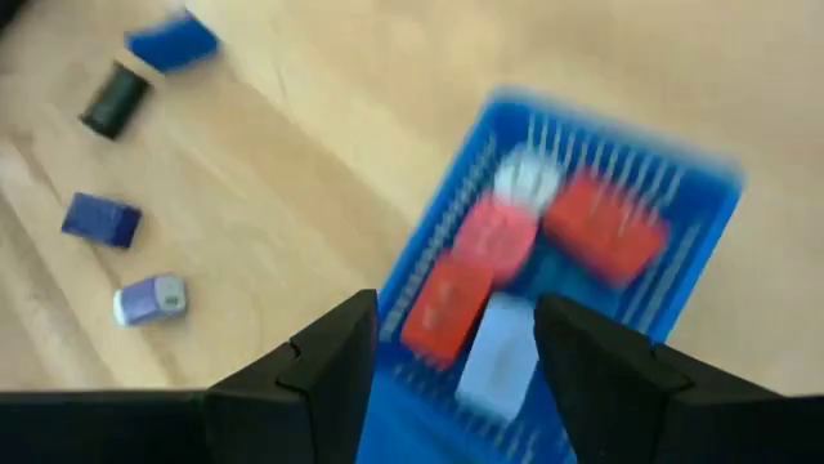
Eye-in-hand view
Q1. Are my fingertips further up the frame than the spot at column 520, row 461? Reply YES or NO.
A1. YES.

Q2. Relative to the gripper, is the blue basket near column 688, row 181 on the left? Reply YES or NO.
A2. NO.

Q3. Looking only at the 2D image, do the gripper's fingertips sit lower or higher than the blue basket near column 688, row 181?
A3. Lower.

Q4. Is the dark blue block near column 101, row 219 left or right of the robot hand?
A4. left

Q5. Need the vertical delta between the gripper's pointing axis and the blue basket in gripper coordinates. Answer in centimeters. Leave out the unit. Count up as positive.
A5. +1.6

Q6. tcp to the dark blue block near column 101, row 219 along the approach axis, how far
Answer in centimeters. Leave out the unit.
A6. 21.6

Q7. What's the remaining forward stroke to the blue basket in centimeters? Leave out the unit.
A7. 7.3

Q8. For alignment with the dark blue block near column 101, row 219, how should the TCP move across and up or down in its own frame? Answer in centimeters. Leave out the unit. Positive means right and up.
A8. (-26.2, -5.0)

